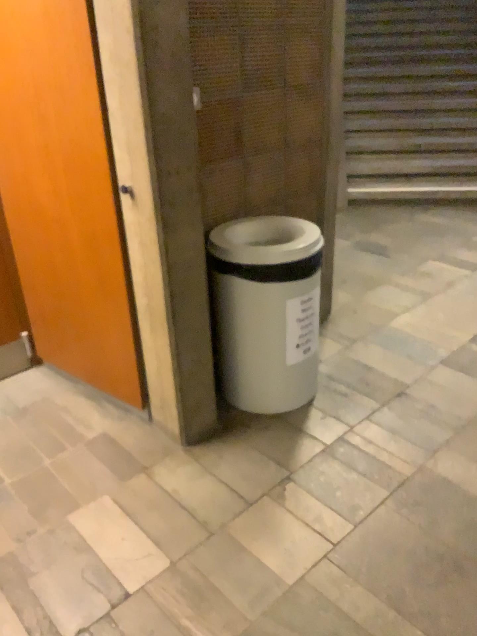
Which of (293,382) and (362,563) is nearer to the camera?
(362,563)

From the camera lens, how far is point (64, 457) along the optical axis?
2.07m

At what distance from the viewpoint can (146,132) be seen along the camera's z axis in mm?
1597

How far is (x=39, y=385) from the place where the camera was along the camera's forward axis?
253cm

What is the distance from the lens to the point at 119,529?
175 centimetres

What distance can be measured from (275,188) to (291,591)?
1668 mm

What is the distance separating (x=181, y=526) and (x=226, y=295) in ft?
2.74

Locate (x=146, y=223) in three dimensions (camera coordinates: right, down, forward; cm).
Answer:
(-30, -29, 176)

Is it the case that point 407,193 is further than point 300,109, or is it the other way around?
point 407,193

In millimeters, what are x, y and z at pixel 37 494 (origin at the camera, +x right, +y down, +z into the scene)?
(-711, 651, 1900)

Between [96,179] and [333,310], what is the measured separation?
66.6 inches

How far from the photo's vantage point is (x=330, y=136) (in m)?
2.57

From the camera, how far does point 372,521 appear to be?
1.73m

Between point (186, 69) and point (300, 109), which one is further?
point (300, 109)

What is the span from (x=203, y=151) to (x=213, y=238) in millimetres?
347

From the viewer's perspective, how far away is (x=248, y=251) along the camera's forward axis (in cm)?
209

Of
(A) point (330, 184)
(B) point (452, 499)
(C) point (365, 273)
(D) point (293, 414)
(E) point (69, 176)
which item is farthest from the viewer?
(C) point (365, 273)

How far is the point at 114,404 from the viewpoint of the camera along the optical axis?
2336 mm

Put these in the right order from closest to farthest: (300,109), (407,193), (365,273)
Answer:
(300,109) → (365,273) → (407,193)

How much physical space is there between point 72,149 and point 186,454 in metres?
1.20

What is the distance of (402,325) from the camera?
2902mm

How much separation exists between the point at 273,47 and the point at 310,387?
1434 millimetres

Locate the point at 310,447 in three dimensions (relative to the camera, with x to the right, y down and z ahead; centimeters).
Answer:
(28, 53, 207)
